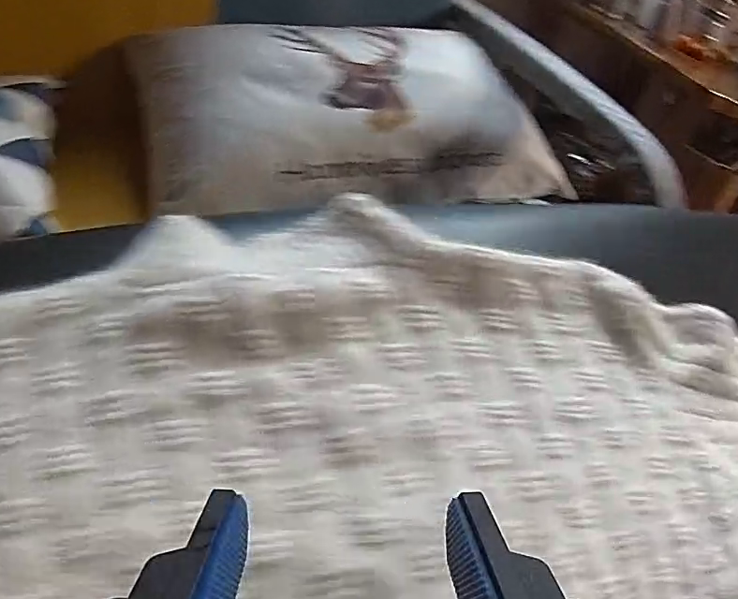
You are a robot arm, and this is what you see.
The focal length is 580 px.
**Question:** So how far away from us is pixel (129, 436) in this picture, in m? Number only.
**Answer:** 0.188

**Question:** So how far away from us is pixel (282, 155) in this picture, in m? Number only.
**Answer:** 0.573

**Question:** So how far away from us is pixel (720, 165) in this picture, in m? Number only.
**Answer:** 1.006

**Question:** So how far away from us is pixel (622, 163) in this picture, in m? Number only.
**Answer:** 0.606

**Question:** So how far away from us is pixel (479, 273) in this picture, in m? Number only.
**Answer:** 0.285

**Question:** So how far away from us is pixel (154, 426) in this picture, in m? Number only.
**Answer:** 0.194

